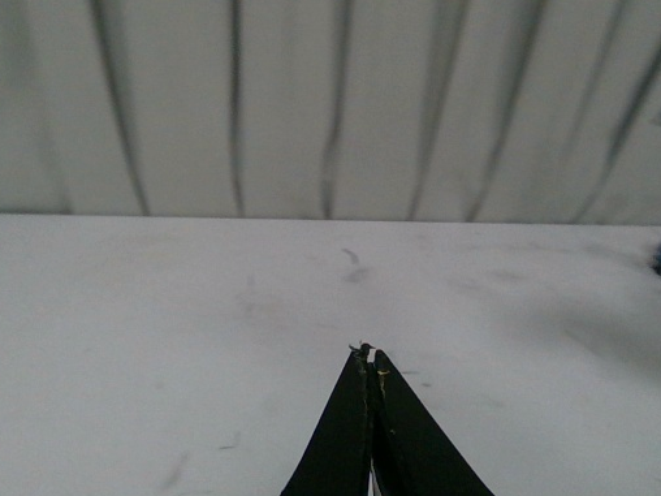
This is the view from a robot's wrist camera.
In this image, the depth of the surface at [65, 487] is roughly 0.36 m.
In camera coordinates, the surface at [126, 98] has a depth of 0.57 m.
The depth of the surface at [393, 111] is 0.59 m.
